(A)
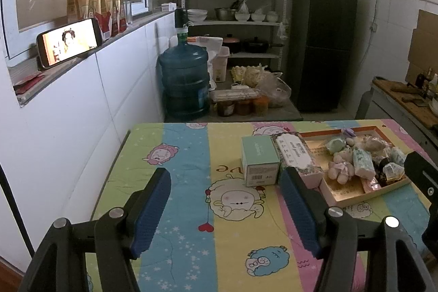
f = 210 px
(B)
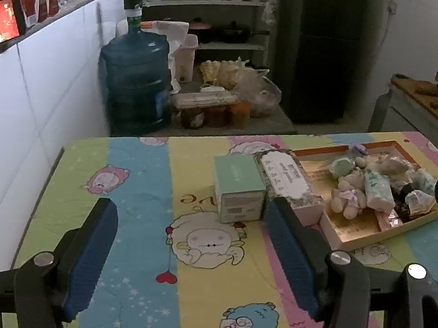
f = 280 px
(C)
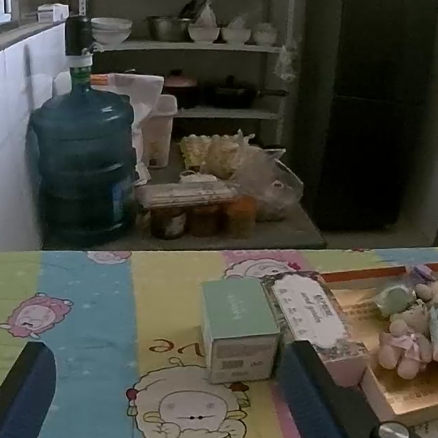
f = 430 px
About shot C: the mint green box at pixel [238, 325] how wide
That'd be about 7 centimeters.

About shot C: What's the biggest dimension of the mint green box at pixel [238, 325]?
Estimated 11 centimeters.

